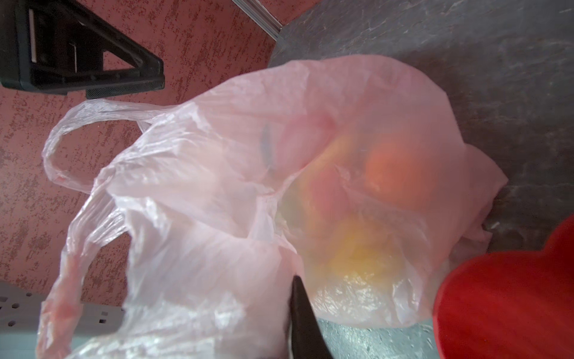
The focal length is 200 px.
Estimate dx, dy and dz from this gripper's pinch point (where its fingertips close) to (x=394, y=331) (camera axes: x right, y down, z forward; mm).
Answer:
(107, 91, 99)

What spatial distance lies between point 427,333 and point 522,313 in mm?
72

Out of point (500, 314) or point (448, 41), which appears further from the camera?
point (448, 41)

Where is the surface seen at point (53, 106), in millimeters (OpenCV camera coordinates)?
(-509, -140, 444)

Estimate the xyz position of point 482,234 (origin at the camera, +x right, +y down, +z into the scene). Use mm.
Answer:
(165, 47, 167)

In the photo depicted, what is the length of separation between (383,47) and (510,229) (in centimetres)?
26.7

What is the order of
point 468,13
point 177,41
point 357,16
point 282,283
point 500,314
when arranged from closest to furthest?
point 282,283, point 500,314, point 468,13, point 357,16, point 177,41

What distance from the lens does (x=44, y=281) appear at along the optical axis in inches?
18.87

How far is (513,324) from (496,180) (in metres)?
0.096

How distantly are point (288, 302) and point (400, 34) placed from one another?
35.6cm

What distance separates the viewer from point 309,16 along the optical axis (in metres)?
0.525

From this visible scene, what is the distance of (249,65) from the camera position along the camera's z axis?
675 mm

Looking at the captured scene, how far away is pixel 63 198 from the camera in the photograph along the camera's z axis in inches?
18.86

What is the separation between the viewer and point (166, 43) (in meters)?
0.541

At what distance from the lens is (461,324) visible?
0.439 feet

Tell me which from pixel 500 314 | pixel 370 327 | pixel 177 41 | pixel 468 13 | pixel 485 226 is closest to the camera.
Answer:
pixel 500 314

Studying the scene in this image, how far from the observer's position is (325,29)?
44.6 cm

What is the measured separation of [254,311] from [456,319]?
14.8 cm

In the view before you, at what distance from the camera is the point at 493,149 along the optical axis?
17.8 cm

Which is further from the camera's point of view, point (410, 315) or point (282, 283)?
point (410, 315)

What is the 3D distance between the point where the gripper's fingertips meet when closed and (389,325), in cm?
15.0

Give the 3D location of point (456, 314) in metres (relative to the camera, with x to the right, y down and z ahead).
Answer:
(0.115, 0.088, 0.135)

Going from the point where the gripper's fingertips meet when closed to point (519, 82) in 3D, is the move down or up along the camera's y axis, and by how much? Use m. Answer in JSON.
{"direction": "up", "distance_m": 0.127}

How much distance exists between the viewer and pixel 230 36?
627mm

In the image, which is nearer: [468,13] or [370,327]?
[370,327]

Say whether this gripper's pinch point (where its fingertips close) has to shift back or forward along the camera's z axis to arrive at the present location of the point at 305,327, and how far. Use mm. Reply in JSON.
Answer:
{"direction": "back", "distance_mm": 29}

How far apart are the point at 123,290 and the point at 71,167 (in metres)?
0.343
